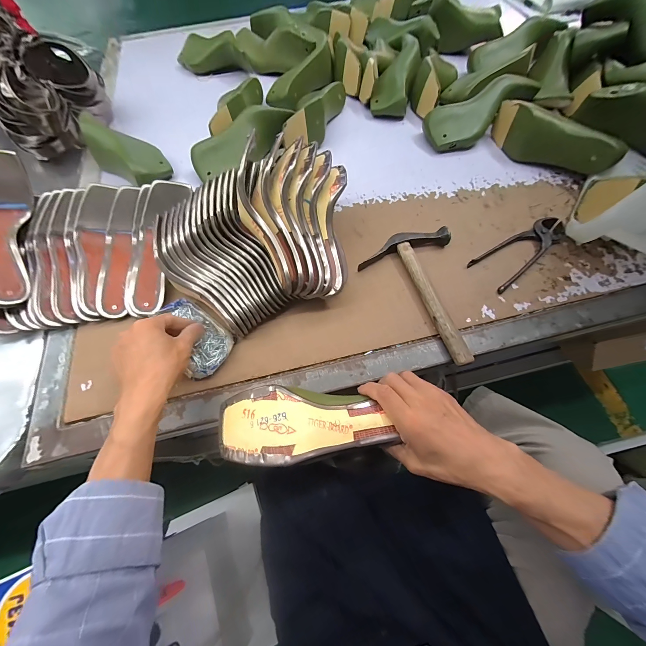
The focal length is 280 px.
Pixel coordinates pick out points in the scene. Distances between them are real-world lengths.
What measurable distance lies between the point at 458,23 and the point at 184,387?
3.449ft

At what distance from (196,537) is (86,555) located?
60.7cm

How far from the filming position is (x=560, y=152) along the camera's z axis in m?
0.545

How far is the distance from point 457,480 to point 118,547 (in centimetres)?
28.7

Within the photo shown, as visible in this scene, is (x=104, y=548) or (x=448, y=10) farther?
(x=448, y=10)

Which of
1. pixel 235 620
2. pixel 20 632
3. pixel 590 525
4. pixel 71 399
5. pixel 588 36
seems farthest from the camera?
pixel 235 620

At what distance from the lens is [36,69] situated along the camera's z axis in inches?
22.63

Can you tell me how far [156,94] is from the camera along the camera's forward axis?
0.717 m

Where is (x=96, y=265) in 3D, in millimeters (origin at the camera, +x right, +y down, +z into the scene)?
(-359, -91, 442)

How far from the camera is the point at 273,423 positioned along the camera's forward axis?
275 millimetres

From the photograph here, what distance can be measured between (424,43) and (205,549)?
1.347 m

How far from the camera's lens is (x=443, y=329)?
390mm

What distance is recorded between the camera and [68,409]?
37.8 centimetres

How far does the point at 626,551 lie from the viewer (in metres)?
0.219

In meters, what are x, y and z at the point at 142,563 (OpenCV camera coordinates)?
(-0.149, 0.198, 0.230)

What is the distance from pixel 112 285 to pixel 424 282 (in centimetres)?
48.3

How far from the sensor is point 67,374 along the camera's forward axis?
40.0 centimetres

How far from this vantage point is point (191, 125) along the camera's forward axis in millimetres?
676

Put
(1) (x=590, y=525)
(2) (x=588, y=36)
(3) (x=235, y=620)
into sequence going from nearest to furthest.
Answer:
1. (1) (x=590, y=525)
2. (2) (x=588, y=36)
3. (3) (x=235, y=620)

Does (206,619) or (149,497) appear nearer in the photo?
(149,497)

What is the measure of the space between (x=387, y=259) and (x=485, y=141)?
40.0 centimetres

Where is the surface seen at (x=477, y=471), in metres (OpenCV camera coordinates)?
(0.138, 0.133, 0.250)

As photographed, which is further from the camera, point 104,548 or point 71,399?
point 71,399
